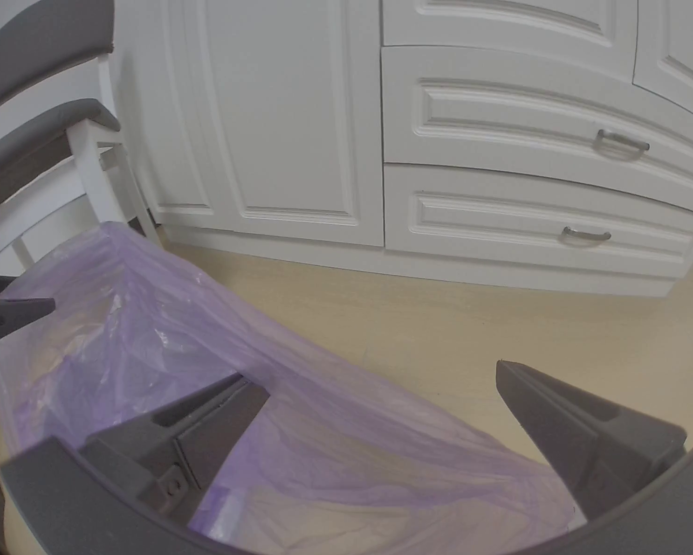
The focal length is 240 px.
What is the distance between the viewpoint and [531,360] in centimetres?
34.2

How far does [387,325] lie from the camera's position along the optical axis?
1.488 ft

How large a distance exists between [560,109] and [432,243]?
32.2cm

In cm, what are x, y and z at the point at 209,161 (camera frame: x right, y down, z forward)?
(-32.7, -25.6, 48.7)

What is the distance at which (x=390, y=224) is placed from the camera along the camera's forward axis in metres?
0.452

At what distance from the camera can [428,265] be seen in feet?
1.625

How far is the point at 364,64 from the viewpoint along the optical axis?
0.274 m

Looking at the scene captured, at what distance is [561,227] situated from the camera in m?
0.330

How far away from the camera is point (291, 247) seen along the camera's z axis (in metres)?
0.592

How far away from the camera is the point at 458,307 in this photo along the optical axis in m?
0.457

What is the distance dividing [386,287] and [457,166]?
292mm

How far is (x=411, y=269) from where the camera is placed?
0.520m

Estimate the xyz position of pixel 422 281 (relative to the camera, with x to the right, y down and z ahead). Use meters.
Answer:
(0.171, 0.011, 0.524)

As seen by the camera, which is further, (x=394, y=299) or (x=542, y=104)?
(x=394, y=299)

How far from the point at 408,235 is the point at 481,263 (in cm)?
16.8

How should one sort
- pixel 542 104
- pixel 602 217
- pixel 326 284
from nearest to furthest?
pixel 542 104 < pixel 602 217 < pixel 326 284

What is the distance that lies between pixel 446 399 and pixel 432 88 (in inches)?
18.19

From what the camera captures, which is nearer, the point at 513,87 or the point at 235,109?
the point at 513,87

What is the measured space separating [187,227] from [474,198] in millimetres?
800

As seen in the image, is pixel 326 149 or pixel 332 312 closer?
pixel 326 149

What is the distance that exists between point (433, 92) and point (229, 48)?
1.238ft

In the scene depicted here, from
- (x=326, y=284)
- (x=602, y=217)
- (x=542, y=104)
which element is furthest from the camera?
(x=326, y=284)

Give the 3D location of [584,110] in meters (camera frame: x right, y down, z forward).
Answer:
(0.339, -0.234, 0.193)
